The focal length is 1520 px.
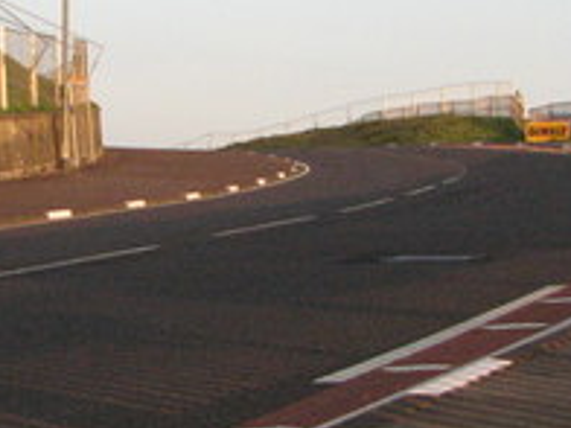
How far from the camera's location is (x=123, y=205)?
2711 centimetres

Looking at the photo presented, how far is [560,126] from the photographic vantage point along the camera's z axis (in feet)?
214

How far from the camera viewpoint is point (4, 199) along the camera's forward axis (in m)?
27.4

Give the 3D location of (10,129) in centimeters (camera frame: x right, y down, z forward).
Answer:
(-604, -185, 3302)

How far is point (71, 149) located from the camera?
37.3 meters

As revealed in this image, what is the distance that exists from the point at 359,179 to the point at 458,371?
1093 inches

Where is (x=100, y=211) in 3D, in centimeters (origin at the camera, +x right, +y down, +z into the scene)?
(-316, -5, 2582)

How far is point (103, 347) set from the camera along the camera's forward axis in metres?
10.0

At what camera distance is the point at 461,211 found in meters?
24.6

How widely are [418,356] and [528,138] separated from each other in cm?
5821

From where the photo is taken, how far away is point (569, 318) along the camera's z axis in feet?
37.2

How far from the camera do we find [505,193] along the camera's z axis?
2932cm

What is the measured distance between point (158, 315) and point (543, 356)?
3.50 meters

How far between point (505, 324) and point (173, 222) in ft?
39.1

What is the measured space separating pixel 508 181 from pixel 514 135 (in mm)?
38561

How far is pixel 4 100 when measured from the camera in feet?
113

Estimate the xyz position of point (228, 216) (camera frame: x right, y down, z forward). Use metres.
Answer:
(-0.89, 0.04, 23.71)
